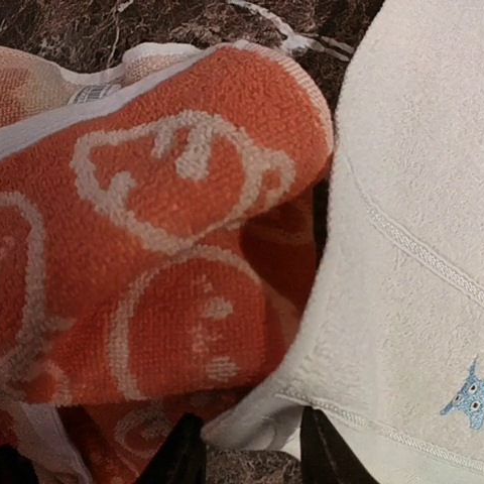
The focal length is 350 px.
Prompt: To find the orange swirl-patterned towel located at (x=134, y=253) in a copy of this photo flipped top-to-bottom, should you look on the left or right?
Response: left

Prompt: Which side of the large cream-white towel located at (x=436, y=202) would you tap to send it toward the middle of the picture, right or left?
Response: right

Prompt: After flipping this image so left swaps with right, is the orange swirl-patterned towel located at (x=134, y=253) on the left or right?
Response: right

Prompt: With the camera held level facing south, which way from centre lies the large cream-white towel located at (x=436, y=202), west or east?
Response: west

